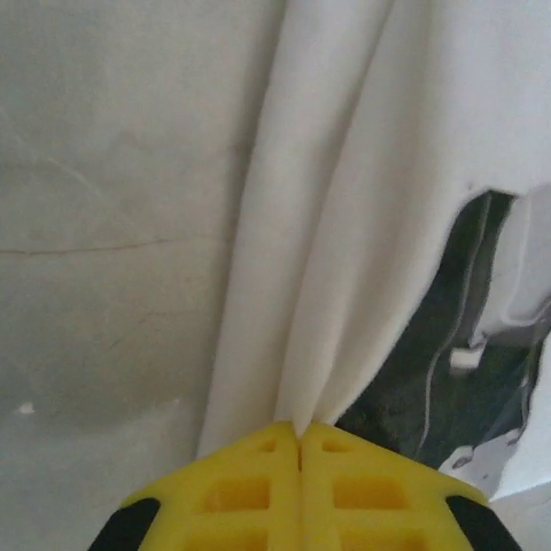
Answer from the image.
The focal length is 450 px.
1. Estimate the left/right move needed to align the gripper with the t-shirt at (336, 230). I need it in mm.
Right: 7 millimeters
2. How far forward until the jaws are level with the t-shirt at (336, 230), in mm?
13 millimeters
3. In the camera on the hand, the t-shirt at (336, 230) is how much up or down from the gripper center line?
(1) up: 43 millimeters (2) down: 43 millimeters
1
